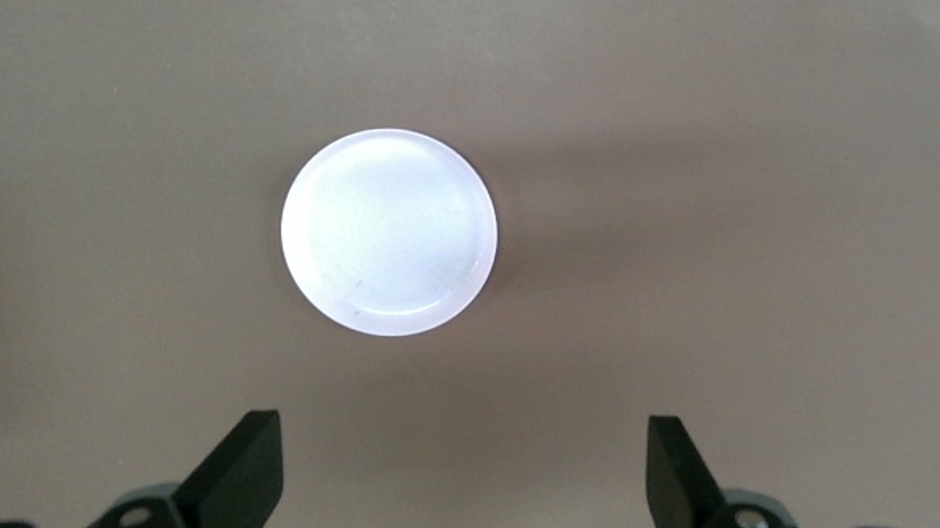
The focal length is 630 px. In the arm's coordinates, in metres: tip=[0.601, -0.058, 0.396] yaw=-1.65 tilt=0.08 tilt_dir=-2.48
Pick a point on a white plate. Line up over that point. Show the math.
White plate: pixel (390, 233)
Spot straight below the gripper: (469, 192)
Error right in the image ≈ -0.072 m
Error up in the image ≈ -0.036 m
Image right, in the arm's axes = (cos(yaw), sin(yaw)) = (cos(-1.65), sin(-1.65)) = (-0.079, -0.997)
Image up, in the arm's axes = (-sin(yaw), cos(yaw)) = (0.997, -0.079)
Move = error right × image right + error up × image up = -0.072 × (-0.079, -0.997) + (-0.036) × (0.997, -0.079) = (-0.030, 0.075) m
New position = tip + move = (0.601, -0.058) + (-0.030, 0.075) = (0.571, 0.017) m
Length of the move = √((-0.030)² + 0.075²) = 0.081 m
Lined up already (within 0.02 m)? 0.081 ≥ 0.02, so no
